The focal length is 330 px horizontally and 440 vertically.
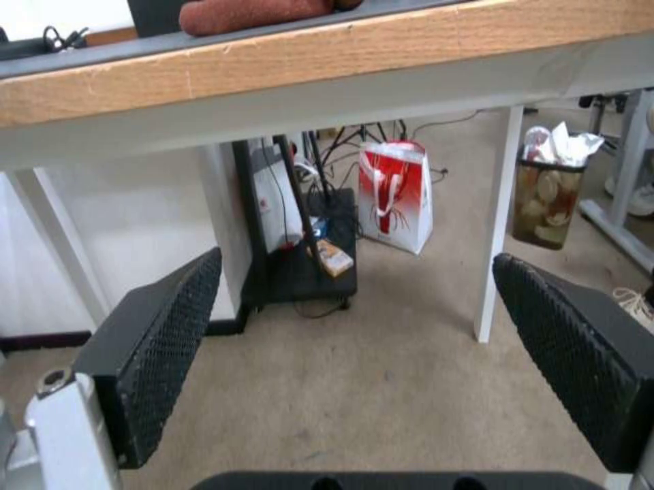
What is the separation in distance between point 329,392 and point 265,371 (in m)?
0.219

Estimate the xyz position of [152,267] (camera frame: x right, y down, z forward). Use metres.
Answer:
(-0.592, 0.049, 1.119)

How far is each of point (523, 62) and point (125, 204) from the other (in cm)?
110.7

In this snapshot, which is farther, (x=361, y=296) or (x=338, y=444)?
(x=361, y=296)

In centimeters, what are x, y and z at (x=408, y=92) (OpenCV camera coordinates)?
(5.6, -8.2, 23.3)

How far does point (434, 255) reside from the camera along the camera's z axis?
1331mm

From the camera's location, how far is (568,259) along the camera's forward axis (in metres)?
1.272

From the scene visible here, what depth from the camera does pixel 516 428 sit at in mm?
813

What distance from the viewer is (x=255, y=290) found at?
1200mm

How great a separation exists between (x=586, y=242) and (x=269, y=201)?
1.257 meters

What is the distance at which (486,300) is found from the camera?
970 mm

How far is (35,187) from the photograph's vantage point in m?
0.970

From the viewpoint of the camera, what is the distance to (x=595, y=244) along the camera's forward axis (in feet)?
4.294

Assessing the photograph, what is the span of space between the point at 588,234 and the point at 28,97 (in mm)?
1695

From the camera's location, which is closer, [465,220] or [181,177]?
[181,177]

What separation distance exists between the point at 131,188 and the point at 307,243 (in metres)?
0.631

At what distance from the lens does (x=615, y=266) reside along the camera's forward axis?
1210 mm

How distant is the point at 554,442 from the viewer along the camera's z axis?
0.781 m

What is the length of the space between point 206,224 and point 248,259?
0.264 meters

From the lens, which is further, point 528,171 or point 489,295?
point 528,171

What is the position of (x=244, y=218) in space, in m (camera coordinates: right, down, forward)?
(-0.315, -0.084, 1.261)
